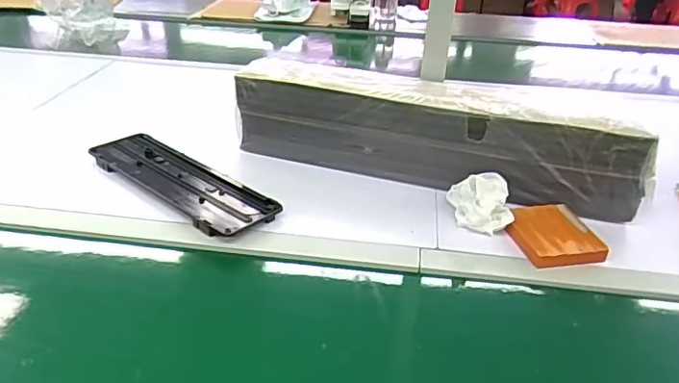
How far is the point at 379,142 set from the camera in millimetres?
843

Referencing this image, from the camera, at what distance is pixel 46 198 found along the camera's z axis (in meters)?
0.778

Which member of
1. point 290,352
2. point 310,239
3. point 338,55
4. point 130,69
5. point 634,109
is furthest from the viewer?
point 338,55

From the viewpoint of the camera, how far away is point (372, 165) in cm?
86.9

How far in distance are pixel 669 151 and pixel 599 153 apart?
0.311m

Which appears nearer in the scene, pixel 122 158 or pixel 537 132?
pixel 537 132

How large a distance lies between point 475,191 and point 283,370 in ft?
1.087

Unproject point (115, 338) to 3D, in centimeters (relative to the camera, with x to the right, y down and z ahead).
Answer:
(-23.3, 15.3, 57.0)

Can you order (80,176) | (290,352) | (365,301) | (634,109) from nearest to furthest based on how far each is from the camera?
1. (290,352)
2. (365,301)
3. (80,176)
4. (634,109)

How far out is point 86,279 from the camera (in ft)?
2.116

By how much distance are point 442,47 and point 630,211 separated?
1.242 feet

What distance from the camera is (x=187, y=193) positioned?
78.2cm

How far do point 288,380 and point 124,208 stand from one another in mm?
375

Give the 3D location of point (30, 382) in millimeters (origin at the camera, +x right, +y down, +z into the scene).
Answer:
(-294, 181, 520)

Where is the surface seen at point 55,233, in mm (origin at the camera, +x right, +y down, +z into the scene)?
(-385, 57, 742)

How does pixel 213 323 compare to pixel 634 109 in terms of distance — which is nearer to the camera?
pixel 213 323

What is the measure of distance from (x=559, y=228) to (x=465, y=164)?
0.160m

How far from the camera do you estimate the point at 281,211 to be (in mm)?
752

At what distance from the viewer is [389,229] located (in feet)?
2.438

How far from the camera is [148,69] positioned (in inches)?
50.00

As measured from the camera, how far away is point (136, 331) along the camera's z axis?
0.578m

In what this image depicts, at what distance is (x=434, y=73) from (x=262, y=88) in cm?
28.9
